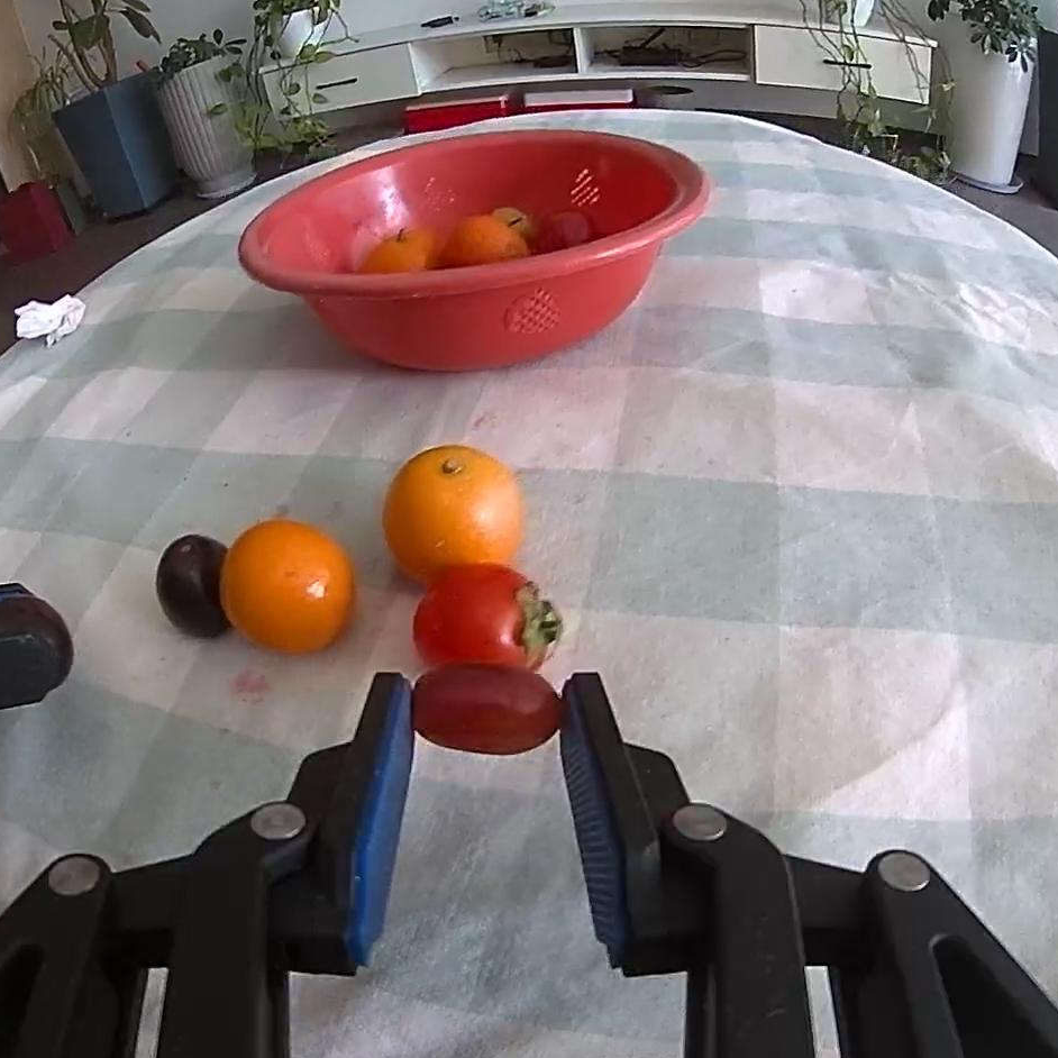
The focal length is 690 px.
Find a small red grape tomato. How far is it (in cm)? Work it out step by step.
Pixel: (488, 709)
Edge pixels: (484, 755), (489, 665)
Span in pixels = √((489 - 484)² + (755 - 665)²) = 90 px
True span ≈ 1.6 cm
Depth = focal length · true span / span in pixels = 690 · 1.6 / 90 = 12.3 cm
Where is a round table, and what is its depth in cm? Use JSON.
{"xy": [875, 527], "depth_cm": 18.4}
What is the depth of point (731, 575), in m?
0.18
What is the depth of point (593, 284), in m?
0.22
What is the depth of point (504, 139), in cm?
32.5
